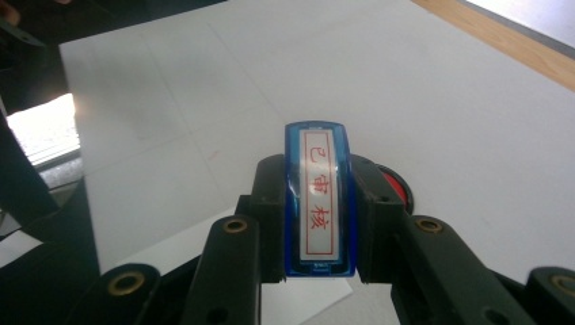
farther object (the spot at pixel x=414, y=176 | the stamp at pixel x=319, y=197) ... spot at pixel x=414, y=176
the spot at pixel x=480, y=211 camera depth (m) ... 0.247
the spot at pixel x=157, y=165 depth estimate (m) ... 0.285
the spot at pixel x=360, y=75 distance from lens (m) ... 0.357
